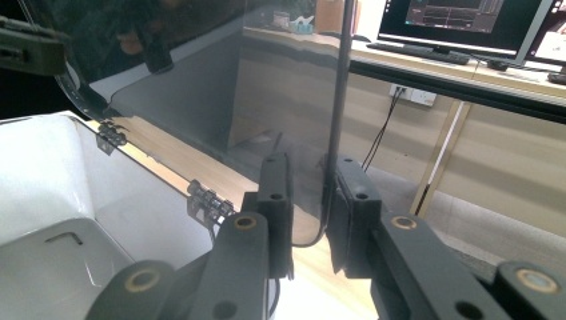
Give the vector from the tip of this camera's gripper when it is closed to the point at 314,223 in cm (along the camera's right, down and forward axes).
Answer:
(0.2, 1.5, -1.4)

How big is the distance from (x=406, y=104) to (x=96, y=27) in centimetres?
117.0

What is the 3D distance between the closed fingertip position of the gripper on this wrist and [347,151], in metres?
1.323

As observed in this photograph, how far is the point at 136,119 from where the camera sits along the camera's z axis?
181 millimetres

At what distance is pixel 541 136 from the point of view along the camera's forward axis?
97.7cm

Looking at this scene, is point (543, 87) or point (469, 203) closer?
point (543, 87)

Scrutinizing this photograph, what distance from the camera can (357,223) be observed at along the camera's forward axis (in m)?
0.074

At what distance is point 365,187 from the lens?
8.0 cm

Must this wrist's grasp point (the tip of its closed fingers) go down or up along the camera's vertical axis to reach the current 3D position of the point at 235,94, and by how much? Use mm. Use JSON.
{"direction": "up", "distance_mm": 31}

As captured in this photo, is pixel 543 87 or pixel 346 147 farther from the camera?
pixel 346 147

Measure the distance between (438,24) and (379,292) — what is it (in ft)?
5.192

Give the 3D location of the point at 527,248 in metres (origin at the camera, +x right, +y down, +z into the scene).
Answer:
(1.160, 0.423, 1.360)

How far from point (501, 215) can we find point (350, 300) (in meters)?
1.218

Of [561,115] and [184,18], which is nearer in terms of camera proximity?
[184,18]

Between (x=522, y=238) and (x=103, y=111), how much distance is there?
183.0cm

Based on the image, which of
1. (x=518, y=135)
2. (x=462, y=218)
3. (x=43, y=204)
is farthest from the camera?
(x=462, y=218)

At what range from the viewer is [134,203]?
0.641 ft

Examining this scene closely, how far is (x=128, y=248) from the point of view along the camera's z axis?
22.9 centimetres

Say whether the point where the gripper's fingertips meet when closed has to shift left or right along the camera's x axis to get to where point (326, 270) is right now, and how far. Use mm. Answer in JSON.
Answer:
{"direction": "right", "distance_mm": 31}

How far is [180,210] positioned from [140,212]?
0.052 metres

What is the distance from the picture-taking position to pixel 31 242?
0.230 metres

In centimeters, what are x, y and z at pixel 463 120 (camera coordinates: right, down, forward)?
(68.8, -14.7, 109.3)

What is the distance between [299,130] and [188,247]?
0.114 metres

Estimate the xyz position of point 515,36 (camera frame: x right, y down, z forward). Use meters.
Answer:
(0.950, -0.500, 1.172)

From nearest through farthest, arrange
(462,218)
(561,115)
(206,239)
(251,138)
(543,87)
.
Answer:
(251,138), (206,239), (561,115), (543,87), (462,218)

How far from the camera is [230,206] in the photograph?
0.449ft

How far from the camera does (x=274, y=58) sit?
0.294ft
